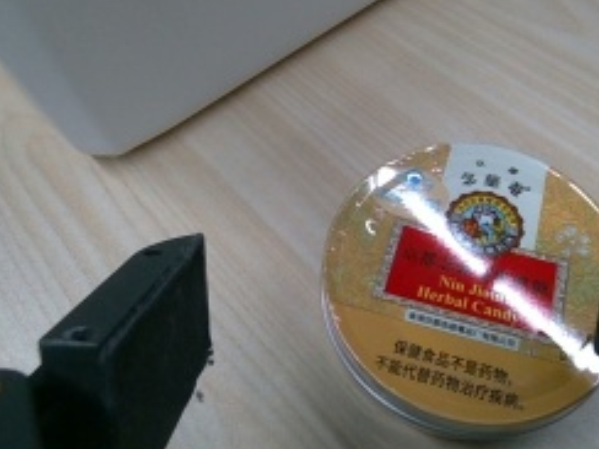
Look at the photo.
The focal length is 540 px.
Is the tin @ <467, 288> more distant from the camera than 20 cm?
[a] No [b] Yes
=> a
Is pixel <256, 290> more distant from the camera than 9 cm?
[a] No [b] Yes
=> b
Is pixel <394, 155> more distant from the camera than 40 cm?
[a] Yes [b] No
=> b
